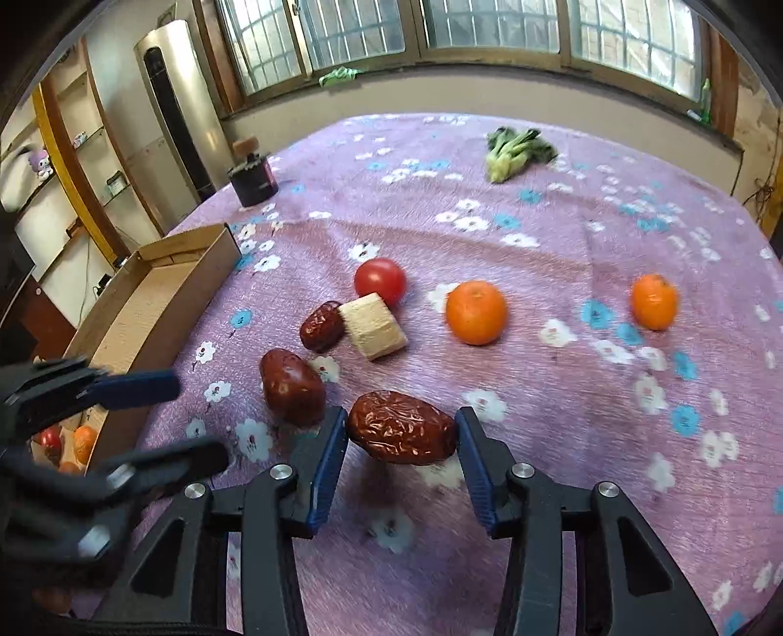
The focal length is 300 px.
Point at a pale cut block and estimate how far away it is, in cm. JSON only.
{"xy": [373, 329], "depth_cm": 13.6}
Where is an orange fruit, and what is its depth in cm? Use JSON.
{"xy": [477, 312], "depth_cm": 13.6}
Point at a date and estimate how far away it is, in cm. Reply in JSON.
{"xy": [398, 429], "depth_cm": 10.6}
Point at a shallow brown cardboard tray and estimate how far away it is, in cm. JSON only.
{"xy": [140, 323], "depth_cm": 21.4}
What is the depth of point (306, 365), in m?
0.138
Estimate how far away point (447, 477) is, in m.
0.111
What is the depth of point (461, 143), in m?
0.339
